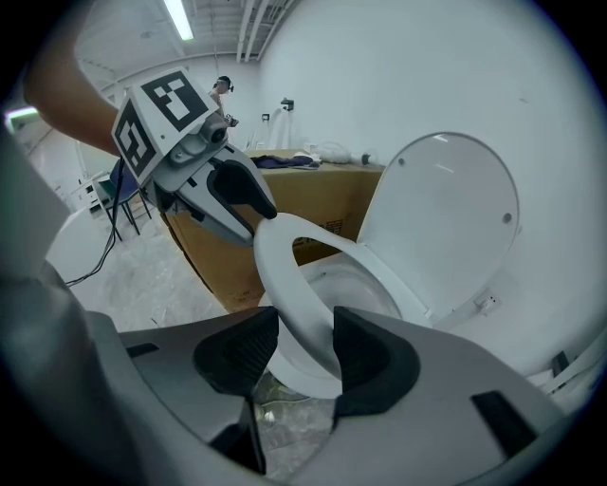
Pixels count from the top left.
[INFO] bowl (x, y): (341, 286)
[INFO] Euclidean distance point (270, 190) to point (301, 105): 1.288 metres
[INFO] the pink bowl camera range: not found
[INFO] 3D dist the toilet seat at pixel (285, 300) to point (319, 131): 1.189 metres
